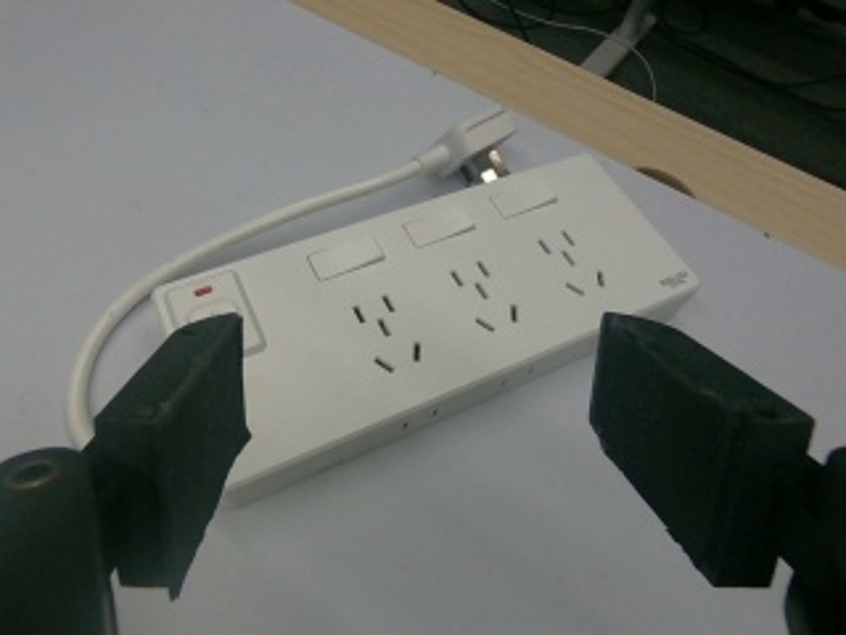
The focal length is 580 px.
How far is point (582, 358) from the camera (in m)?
0.25
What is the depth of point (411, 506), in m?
0.21
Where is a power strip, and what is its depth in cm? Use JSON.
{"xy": [419, 308], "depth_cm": 22.5}
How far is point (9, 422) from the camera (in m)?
0.21
